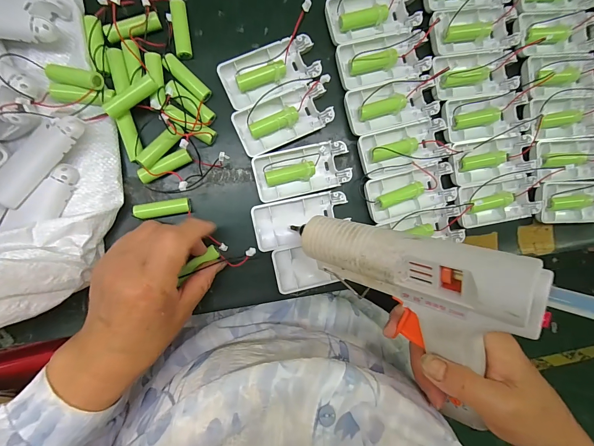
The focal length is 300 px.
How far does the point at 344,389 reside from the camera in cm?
22.2

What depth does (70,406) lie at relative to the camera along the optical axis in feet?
0.713

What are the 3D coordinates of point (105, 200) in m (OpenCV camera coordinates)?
(-0.174, -0.020, 0.275)

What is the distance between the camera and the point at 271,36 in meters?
0.303

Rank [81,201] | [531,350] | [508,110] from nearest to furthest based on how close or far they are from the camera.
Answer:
1. [81,201]
2. [508,110]
3. [531,350]

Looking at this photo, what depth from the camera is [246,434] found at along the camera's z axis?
0.178m

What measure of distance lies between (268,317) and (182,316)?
10.9 centimetres

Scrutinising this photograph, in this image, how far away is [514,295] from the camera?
0.163 metres

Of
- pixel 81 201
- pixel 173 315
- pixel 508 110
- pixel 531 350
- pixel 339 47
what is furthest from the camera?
pixel 531 350

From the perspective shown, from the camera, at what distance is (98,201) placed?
0.273 meters

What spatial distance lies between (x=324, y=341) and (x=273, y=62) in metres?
0.270

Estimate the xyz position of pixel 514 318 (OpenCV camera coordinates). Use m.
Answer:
(0.120, 0.053, 0.168)

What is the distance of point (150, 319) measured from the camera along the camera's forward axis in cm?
21.8

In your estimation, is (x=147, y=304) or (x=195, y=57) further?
(x=195, y=57)

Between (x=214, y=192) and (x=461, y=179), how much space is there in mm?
263

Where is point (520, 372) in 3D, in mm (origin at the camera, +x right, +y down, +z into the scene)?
(158, 105, 214)

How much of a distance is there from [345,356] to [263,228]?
0.143 m

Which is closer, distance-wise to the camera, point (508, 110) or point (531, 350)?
point (508, 110)

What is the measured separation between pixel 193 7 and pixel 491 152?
1.105ft

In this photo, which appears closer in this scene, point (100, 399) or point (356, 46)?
point (100, 399)

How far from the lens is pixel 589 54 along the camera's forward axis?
320 mm

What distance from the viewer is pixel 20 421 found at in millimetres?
217

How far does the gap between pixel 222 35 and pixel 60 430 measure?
355mm
